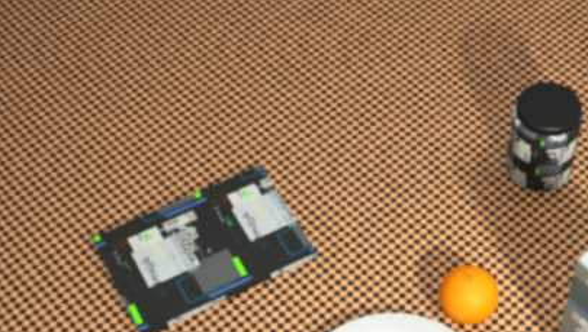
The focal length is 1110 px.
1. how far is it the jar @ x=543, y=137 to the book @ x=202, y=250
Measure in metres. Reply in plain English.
Measured point to point, the jar @ x=543, y=137 and the book @ x=202, y=250 are 0.45 meters apart.
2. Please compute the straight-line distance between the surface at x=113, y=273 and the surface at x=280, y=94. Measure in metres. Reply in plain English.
The vector from the surface at x=113, y=273 to the surface at x=280, y=94 has a length of 0.35 meters.
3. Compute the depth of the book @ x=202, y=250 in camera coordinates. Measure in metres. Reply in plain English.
Along the camera's viewing axis, the book @ x=202, y=250 is 1.40 meters out.
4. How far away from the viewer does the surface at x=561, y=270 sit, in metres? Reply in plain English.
The surface at x=561, y=270 lies at roughly 1.36 meters from the camera.
